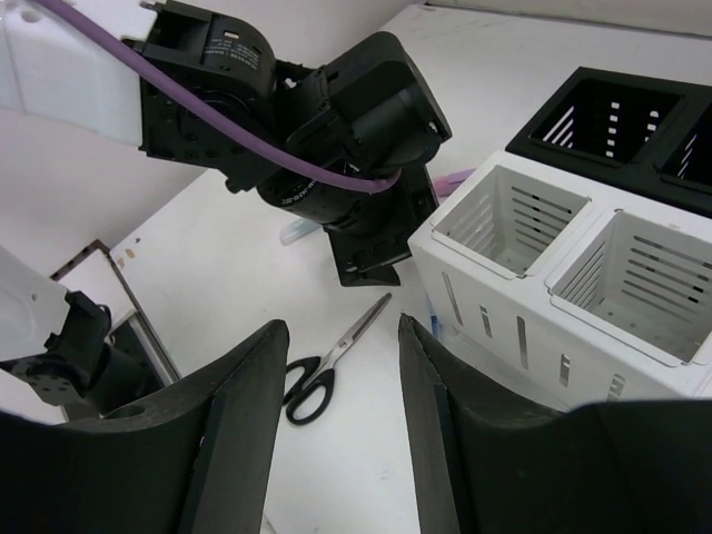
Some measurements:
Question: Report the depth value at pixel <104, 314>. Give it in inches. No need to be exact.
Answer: The depth is 17 inches.

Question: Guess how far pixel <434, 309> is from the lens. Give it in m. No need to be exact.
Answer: 0.43 metres or so.

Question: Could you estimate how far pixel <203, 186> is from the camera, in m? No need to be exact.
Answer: It's about 0.70 metres away.

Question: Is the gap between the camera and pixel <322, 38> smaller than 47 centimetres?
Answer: No

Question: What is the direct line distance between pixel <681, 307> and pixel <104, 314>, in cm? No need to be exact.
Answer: The distance is about 50 centimetres.

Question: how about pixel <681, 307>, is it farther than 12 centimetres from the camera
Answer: Yes

